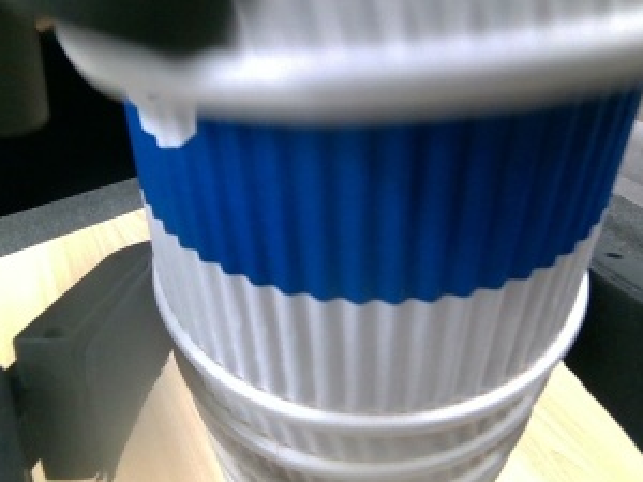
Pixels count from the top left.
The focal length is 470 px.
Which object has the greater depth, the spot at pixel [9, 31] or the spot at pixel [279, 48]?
the spot at pixel [9, 31]
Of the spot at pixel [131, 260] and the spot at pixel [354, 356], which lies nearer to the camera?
the spot at pixel [354, 356]
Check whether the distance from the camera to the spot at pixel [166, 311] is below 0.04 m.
no
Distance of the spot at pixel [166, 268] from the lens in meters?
around 0.062 m
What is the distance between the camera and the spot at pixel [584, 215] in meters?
around 0.051 m
